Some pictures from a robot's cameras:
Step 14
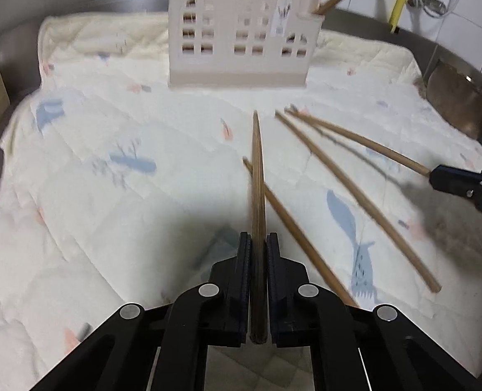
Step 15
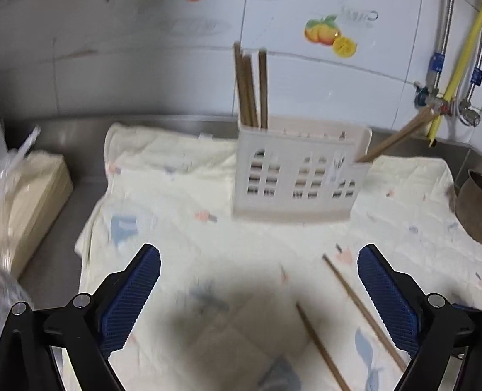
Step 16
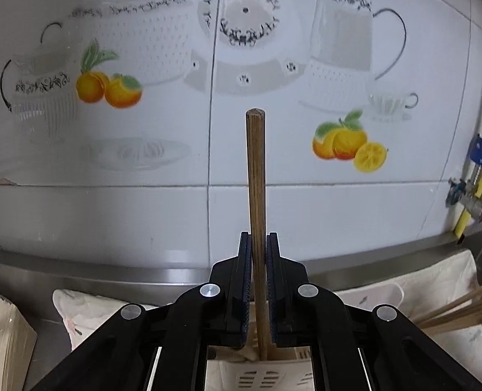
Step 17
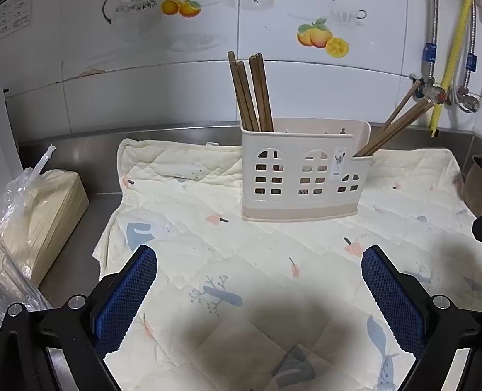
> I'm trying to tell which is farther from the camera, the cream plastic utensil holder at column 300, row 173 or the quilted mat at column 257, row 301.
the cream plastic utensil holder
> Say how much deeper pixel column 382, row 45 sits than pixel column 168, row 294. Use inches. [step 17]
about 3.6 in
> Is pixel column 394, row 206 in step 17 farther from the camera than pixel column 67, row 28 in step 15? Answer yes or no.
yes
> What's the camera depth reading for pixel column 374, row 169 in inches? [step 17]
about 18.2 in
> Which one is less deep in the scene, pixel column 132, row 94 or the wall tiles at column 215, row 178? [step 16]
pixel column 132, row 94
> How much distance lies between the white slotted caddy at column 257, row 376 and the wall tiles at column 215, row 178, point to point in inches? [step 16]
about 7.6 in
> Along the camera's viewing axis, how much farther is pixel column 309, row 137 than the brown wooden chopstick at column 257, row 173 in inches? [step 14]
about 2.1 in
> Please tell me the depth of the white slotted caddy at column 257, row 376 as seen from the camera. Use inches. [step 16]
about 7.5 in
